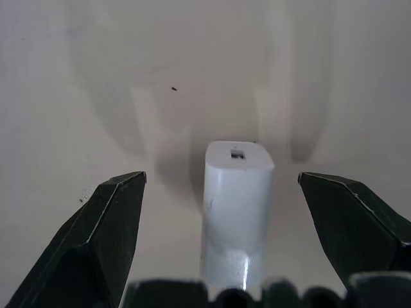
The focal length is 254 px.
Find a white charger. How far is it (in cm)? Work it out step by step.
Pixel: (237, 205)
Edges: (202, 214), (266, 216)
Apparent size = √((266 − 202)² + (216 − 214)²) = 64 px
Physical size ≈ 2.3 cm
Distance from the camera = focal length × physical size ÷ apparent size = 254 × 2.3 ÷ 64 = 9.1 cm
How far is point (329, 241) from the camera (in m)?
0.084
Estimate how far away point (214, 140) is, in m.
0.116
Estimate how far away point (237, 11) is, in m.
0.098
